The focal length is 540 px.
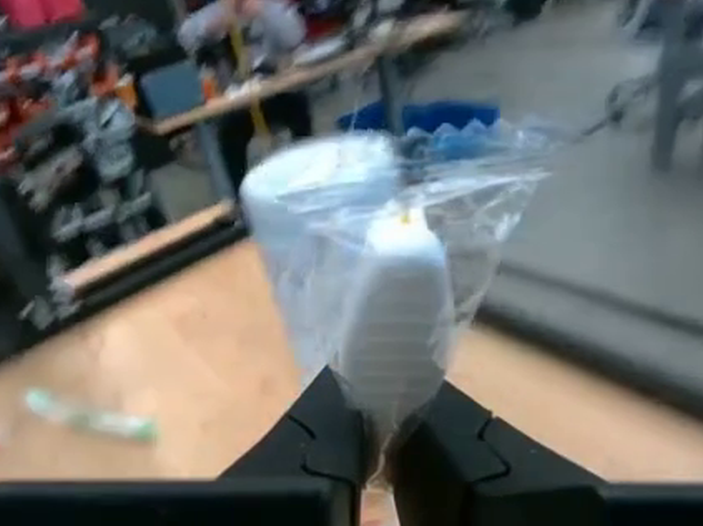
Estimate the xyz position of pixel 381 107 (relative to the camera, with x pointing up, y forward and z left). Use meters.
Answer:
(0.949, 3.314, -0.176)

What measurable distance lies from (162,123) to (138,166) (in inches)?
8.31

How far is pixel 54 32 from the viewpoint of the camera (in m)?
1.876

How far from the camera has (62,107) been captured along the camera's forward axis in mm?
1941

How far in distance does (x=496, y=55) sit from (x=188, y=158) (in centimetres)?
290.6

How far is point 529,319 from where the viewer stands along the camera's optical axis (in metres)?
0.489

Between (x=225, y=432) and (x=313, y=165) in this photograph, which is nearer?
(x=313, y=165)

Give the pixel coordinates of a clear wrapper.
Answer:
[393,319]

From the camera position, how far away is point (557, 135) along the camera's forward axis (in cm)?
313.3

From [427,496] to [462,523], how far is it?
0.012 m

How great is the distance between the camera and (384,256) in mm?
76

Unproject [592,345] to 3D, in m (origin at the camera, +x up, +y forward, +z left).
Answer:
(-0.068, 0.444, -0.194)

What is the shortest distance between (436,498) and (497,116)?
11.209 feet

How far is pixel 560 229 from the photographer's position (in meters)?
2.282

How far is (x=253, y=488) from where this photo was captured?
1.35 inches

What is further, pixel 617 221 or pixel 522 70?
pixel 522 70

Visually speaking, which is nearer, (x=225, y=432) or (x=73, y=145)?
(x=73, y=145)

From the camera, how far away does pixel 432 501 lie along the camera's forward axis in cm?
7.0
